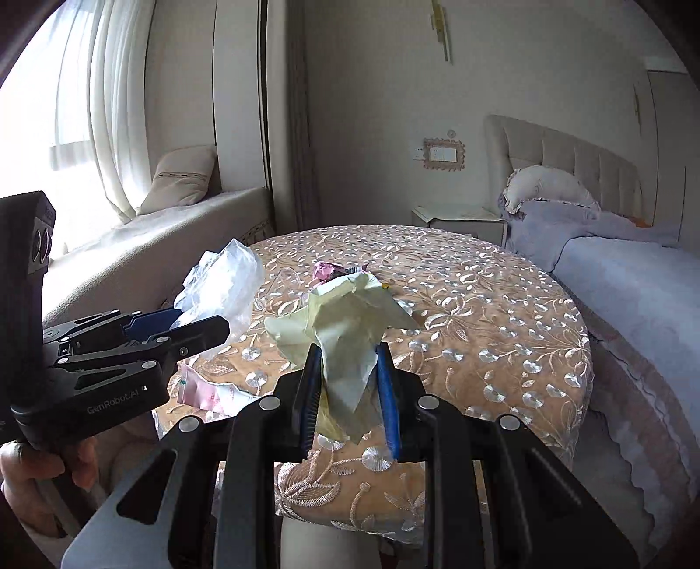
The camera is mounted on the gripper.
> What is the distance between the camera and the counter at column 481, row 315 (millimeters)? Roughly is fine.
344 millimetres
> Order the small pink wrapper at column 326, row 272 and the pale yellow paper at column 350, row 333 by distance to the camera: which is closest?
The pale yellow paper
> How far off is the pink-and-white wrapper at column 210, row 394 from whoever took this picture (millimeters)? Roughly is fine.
232 millimetres
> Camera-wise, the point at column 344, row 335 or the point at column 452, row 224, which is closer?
The point at column 344, row 335
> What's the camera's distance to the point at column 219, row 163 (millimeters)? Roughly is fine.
1077 millimetres
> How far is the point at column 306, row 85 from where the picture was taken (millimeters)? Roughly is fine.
1112 millimetres
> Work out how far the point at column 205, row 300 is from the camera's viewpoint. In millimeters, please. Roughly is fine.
154 millimetres
